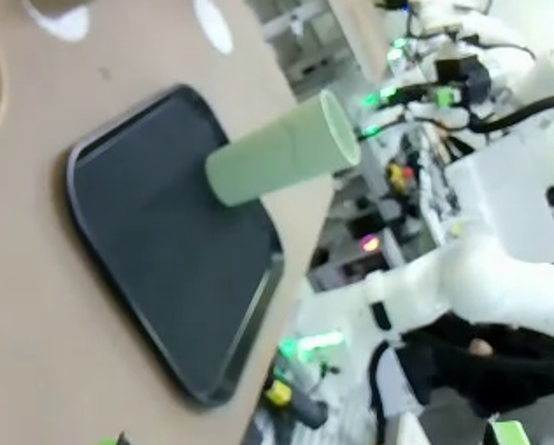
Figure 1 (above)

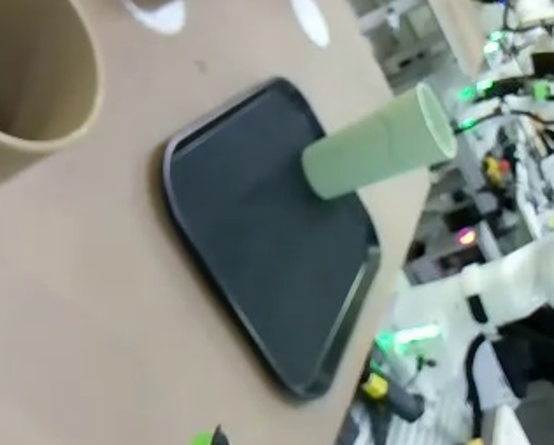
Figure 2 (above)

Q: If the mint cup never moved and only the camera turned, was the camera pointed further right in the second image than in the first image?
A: No
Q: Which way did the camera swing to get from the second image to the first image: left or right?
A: Right
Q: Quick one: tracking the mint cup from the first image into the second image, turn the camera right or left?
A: Right
